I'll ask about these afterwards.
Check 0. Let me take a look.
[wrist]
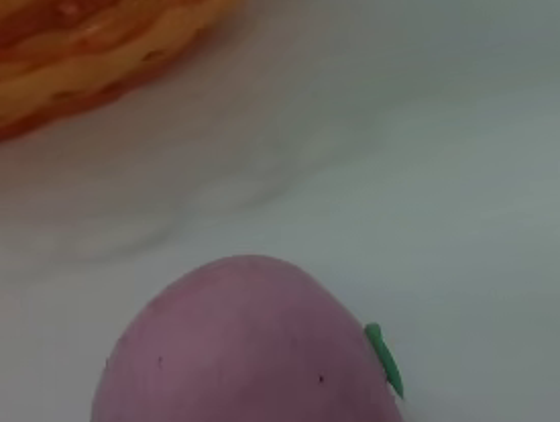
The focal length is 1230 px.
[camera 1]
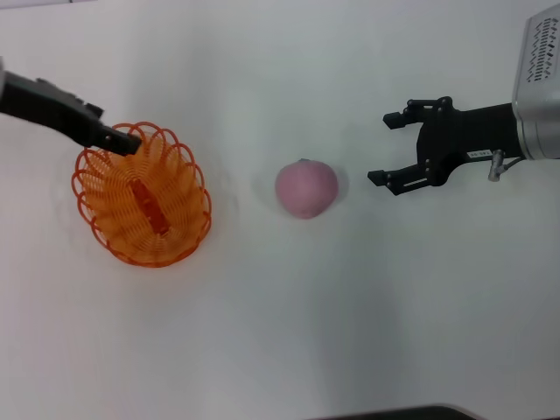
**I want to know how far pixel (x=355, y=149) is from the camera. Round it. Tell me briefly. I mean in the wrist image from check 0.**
33 centimetres, roughly.

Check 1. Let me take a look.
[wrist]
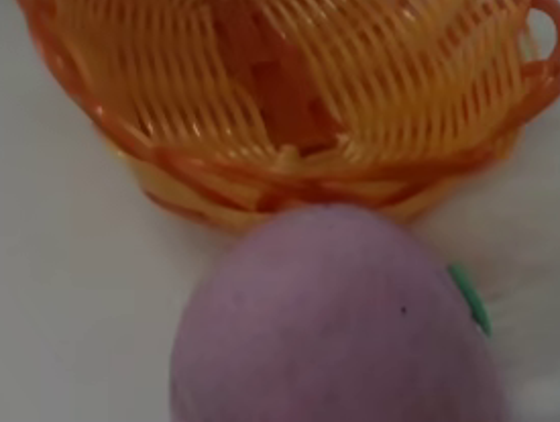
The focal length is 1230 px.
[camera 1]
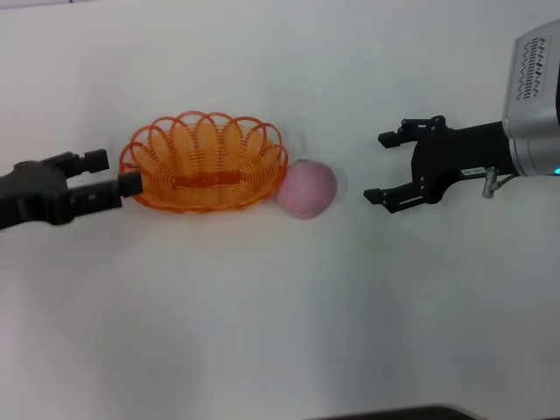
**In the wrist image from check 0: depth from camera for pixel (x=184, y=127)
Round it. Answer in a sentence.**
Pixel (x=184, y=127) sits about 34 centimetres away.

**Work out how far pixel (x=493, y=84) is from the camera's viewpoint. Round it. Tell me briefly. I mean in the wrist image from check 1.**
About 28 centimetres from the camera.

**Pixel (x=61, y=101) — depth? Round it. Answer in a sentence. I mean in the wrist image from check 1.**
The depth is 32 centimetres.

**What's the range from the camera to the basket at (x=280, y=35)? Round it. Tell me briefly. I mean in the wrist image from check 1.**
Approximately 33 centimetres.

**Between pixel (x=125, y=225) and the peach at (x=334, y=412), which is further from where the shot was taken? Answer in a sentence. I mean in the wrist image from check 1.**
Pixel (x=125, y=225), it's more distant.

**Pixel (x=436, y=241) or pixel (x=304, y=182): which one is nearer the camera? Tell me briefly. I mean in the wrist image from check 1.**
Pixel (x=304, y=182).

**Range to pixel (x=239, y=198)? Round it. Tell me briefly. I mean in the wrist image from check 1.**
24 centimetres.

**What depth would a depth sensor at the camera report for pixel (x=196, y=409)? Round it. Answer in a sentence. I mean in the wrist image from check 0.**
I'd estimate 22 centimetres.

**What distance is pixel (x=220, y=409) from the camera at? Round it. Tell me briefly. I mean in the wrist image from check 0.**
Estimated at 22 centimetres.

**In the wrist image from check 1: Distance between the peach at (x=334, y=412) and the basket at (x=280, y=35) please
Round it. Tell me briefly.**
Around 14 centimetres.

